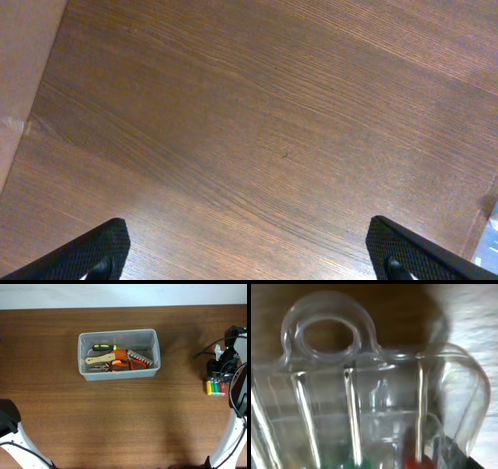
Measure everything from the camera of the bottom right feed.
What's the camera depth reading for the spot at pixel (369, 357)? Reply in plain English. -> Close to 3.0 in.
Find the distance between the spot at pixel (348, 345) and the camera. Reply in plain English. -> Depth: 2.9 in.
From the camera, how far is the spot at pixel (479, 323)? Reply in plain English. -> That's 2.8 in.
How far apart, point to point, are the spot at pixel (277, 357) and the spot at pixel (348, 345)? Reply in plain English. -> It's about 0.9 in.
